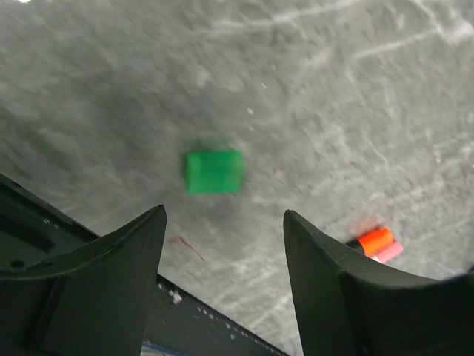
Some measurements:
If a gradient fades the image to black at its top edge, which of the orange marker at x=379, y=239 or the small green cap at x=212, y=172 would be dimmed more?
a. the orange marker
b. the small green cap
b. the small green cap
Which side of the orange marker at x=379, y=239 is the midpoint between the orange marker at x=379, y=239 and the small green cap at x=212, y=172, right or left?
a. right
b. left
b. left
Suppose the orange marker at x=379, y=239 is dragged straight away from the small green cap at x=212, y=172. Which way does it move in the camera's view, left or right?
a. left
b. right
b. right
